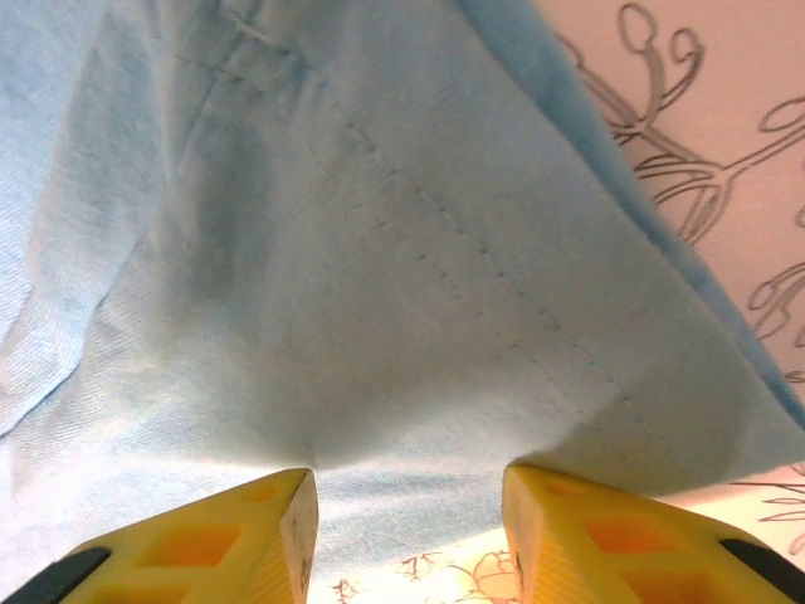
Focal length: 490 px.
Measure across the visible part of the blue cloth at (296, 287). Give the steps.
True size ≈ 11.0 cm
Edges: (26, 298), (705, 272)
Size in the image = sqrt((705 - 26)^2 + (298 - 272)^2) = 679 px
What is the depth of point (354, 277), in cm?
7.3
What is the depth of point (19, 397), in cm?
9.9
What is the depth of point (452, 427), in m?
0.083
